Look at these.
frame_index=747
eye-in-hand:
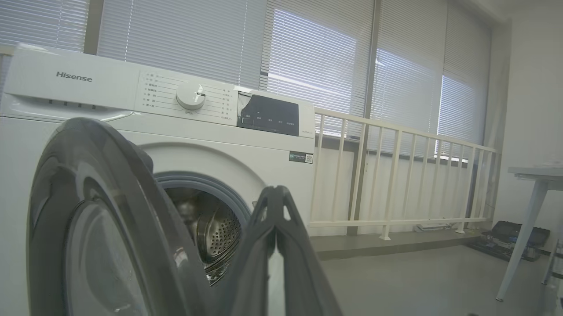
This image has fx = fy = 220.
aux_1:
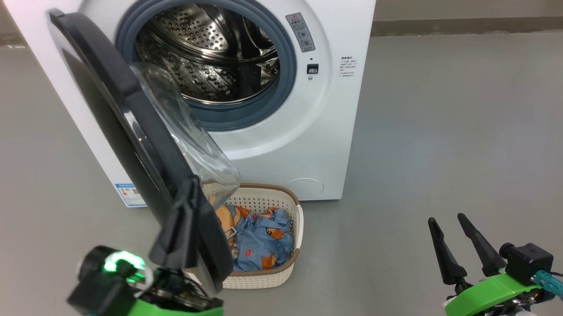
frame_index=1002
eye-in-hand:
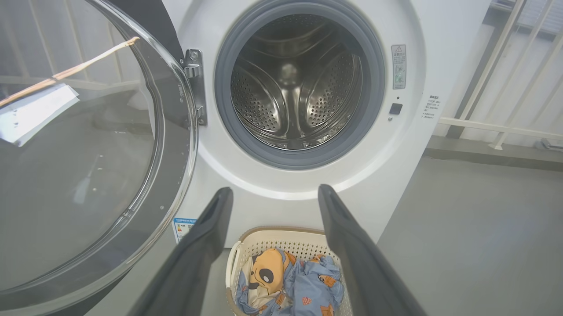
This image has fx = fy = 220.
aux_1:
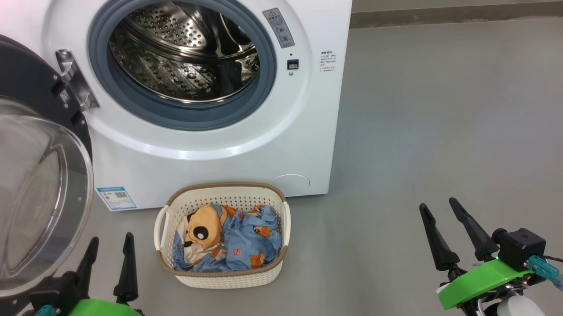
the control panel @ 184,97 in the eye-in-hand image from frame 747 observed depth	0.4 metres
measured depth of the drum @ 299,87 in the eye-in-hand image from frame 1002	0.4 metres
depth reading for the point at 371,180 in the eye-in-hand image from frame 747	1.5 metres
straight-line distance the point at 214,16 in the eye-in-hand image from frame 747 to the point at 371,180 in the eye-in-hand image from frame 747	1.4 metres
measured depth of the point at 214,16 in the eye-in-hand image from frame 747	1.2 metres
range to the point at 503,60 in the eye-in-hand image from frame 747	2.0 metres
